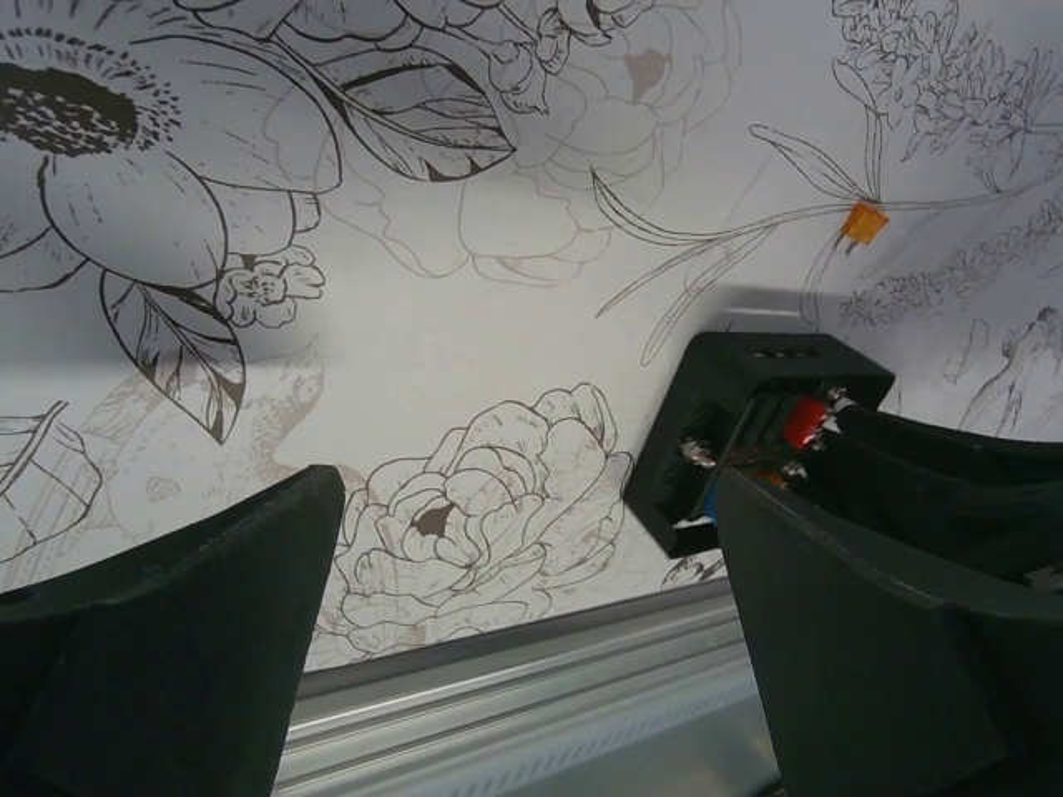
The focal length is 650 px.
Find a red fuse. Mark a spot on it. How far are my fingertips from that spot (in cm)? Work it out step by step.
Where the fingertips would meet: at (504, 479), depth ≈ 15.0 cm
Red fuse: at (809, 414), depth ≈ 25.0 cm
Ahead = object depth − fingertip depth = 25.0 − 15.0 = 10.0 cm
Right of the fingertips ≈ 11.3 cm
Down from the fingertips ≈ -1.3 cm
Total distance = √(ahead² + right² + down²) = √(10.0² + 11.3² + (-1.3)²) = 15.1 cm
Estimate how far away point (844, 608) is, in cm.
8.9
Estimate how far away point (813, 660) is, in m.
0.098
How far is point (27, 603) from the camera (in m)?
0.071
